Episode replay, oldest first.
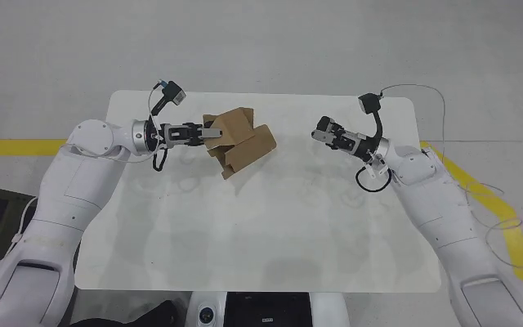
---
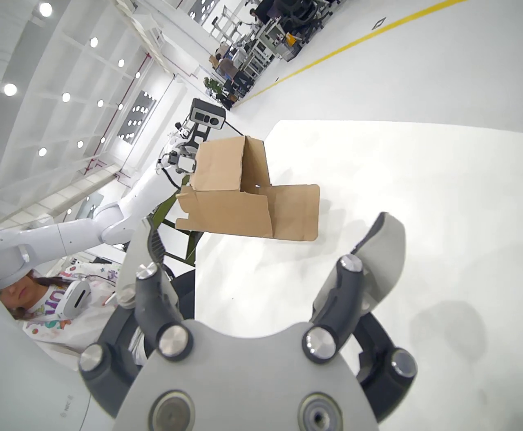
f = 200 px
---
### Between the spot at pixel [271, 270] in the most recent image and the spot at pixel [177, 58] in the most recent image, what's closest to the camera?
the spot at pixel [271, 270] in the most recent image

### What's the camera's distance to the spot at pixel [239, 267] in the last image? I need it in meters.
0.45 metres

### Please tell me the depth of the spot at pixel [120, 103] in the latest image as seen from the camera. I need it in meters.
5.59 metres

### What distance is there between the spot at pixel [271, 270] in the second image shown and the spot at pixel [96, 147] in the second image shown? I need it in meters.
7.84 metres

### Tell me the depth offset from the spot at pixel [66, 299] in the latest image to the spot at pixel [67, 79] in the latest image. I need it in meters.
3.18 metres

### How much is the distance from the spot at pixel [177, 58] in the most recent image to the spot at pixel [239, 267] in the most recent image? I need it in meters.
6.50 metres

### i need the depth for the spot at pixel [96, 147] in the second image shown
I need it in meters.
5.95 metres

